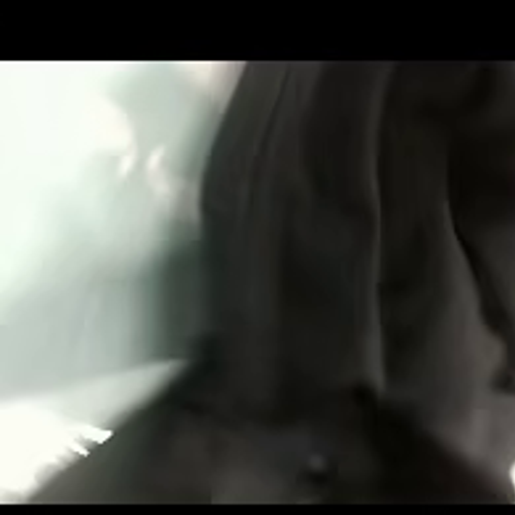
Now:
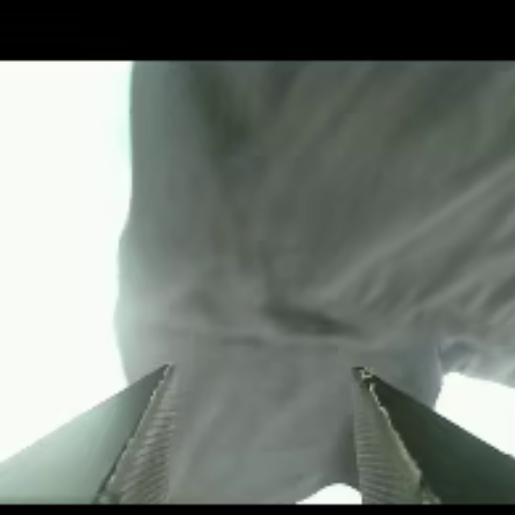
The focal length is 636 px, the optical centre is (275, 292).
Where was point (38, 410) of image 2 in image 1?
out of view
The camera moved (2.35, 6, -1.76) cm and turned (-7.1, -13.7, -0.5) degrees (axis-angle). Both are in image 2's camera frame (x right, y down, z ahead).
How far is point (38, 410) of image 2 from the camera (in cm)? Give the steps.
In image 1: out of view, so can't triangulate
Estimated depth ≈ 22.6 cm
